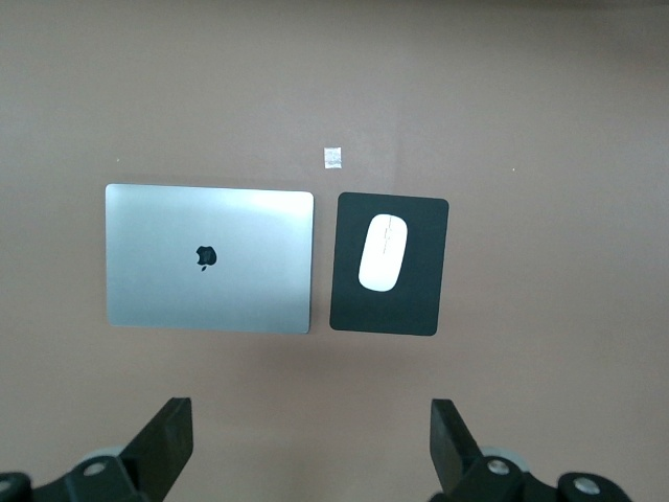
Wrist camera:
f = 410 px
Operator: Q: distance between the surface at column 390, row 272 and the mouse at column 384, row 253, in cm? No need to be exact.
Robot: I get 3 centimetres.
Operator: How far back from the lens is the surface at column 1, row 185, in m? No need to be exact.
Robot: I'd say 0.60 metres.
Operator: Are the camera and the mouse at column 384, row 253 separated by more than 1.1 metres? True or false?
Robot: False
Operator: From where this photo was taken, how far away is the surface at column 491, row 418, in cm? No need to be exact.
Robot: Depth: 63 centimetres.
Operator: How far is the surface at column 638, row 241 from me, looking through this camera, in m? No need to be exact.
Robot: I'd say 0.60 metres.
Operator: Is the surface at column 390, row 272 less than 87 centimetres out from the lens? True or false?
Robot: True
